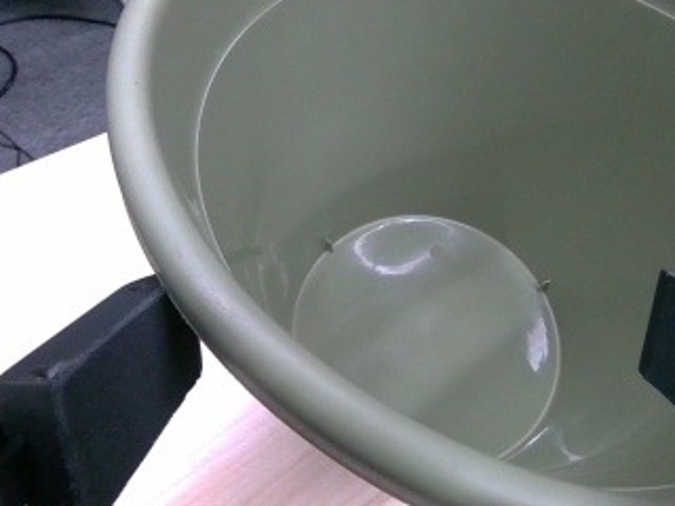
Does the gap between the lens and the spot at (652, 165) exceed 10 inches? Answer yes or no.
no
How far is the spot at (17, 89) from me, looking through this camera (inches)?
Maybe 53.7 inches.
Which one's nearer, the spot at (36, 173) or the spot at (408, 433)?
The spot at (408, 433) is closer.
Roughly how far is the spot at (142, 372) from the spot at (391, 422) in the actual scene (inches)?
About 1.5 inches apart.
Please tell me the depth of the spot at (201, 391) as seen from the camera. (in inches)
Its depth is about 10.3 inches.
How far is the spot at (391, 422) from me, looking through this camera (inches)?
Approximately 2.4 inches.
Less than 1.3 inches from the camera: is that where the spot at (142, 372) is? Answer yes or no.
no
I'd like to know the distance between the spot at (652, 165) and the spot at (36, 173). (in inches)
I get 14.8 inches.
